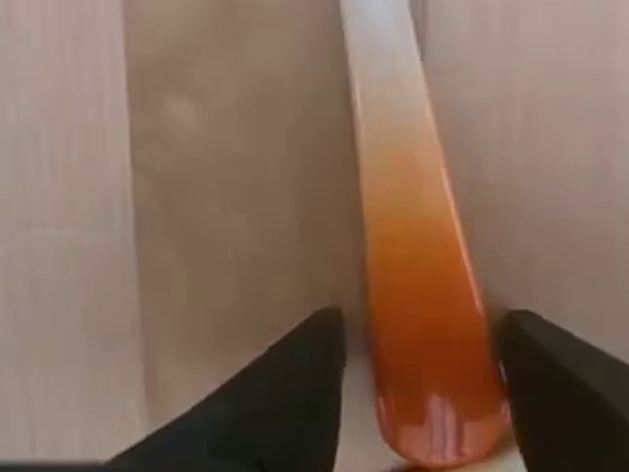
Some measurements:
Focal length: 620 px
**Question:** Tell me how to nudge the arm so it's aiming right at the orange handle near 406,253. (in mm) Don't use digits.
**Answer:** left three millimetres, up twenty-three millimetres

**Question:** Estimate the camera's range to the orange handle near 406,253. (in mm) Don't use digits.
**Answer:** ninety-one millimetres

